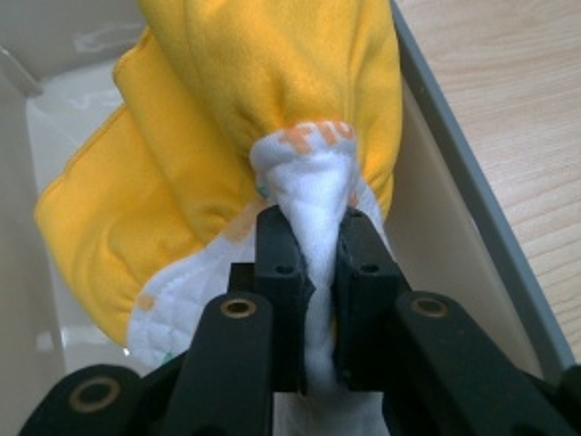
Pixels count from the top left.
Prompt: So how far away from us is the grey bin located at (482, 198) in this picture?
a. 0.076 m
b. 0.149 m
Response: b

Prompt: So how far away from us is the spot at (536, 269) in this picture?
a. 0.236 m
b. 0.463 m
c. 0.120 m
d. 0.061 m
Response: a

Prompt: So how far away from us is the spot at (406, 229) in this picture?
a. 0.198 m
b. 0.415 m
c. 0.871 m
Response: a

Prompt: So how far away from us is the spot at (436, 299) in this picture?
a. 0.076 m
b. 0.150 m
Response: a

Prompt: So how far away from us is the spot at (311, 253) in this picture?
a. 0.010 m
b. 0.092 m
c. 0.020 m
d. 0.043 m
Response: b

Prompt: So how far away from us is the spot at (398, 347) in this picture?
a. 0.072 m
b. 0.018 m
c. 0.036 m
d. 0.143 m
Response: a

